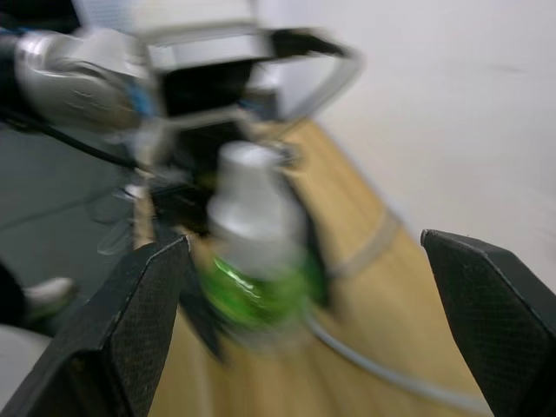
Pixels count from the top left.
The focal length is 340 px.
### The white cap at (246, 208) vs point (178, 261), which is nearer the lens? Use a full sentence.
Of the white cap at (246, 208) and point (178, 261), the shallower in depth is point (178, 261).

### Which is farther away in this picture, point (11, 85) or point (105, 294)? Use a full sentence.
Of point (11, 85) and point (105, 294), the camera is farther from point (11, 85).

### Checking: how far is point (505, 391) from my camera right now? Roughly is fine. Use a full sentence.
Measured from the camera, point (505, 391) is 3 inches away.

